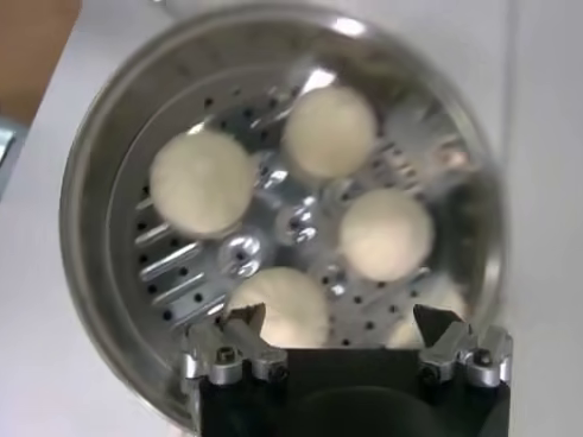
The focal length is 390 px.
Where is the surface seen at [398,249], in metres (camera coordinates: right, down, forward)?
(0.083, 0.024, 0.297)

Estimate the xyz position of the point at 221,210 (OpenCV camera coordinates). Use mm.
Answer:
(-51, -6, 292)

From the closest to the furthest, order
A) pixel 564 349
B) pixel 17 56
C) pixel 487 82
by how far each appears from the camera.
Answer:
pixel 564 349 < pixel 487 82 < pixel 17 56

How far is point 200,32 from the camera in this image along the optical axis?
0.268 meters

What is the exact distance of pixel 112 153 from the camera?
10.91 inches

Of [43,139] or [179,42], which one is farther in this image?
[43,139]

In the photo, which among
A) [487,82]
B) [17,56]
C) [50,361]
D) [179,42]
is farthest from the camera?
[17,56]

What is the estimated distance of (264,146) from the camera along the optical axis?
0.334 m

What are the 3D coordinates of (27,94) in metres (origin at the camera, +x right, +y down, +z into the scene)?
(-0.772, -0.364, 1.201)

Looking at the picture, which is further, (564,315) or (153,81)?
(564,315)

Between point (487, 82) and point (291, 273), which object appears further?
point (487, 82)

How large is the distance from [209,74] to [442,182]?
21.7 cm

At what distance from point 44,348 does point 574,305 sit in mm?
632

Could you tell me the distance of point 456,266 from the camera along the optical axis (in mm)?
314

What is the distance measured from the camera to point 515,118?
1.817 ft

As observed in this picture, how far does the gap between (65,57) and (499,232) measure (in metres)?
0.513

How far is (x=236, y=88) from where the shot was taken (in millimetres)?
338

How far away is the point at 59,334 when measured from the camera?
41.5cm

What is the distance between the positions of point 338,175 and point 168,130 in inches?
5.66

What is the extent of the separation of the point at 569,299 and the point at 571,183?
0.162 m

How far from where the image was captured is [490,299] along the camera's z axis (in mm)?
281

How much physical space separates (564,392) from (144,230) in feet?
1.718

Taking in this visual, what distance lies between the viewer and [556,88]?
51.4cm
